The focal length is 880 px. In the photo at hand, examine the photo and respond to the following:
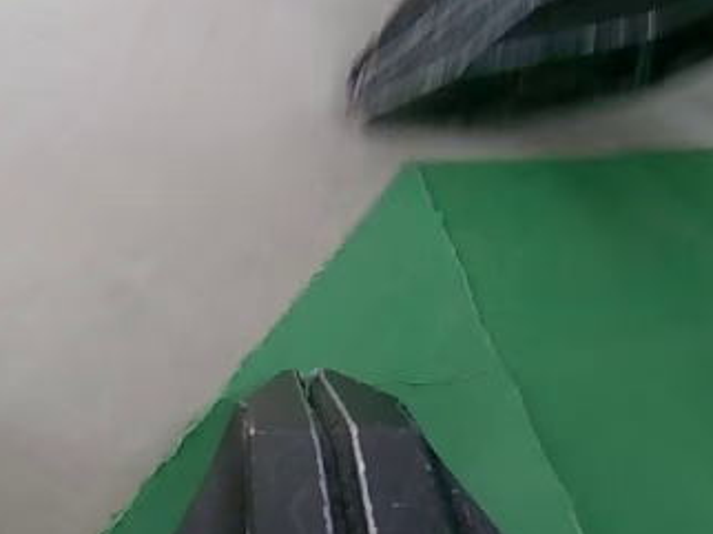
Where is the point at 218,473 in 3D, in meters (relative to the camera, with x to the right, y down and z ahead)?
(-0.012, 0.017, 0.071)

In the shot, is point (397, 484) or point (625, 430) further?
point (625, 430)

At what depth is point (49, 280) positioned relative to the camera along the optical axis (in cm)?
10.4

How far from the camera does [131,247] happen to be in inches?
4.41

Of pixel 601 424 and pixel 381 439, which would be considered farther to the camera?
pixel 601 424

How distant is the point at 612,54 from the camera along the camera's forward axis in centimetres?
11.9

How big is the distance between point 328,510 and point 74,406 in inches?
1.73

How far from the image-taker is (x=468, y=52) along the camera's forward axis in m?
0.123

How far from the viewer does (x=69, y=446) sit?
9.7 centimetres

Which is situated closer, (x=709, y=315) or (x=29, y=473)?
(x=29, y=473)

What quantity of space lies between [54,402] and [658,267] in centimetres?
8.8

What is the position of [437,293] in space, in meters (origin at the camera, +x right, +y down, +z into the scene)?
(0.010, 0.004, 0.118)

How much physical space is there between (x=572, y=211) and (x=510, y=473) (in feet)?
0.152

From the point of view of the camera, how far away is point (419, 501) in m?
0.068

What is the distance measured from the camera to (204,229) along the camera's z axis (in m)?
0.119

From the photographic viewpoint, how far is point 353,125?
5.49 inches

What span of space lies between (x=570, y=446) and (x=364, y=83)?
62 millimetres

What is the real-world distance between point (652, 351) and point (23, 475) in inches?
3.29

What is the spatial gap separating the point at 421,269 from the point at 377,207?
0.013m

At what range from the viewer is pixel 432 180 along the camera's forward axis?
13.2 centimetres

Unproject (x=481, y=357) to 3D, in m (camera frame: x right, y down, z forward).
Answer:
(0.016, 0.012, 0.114)
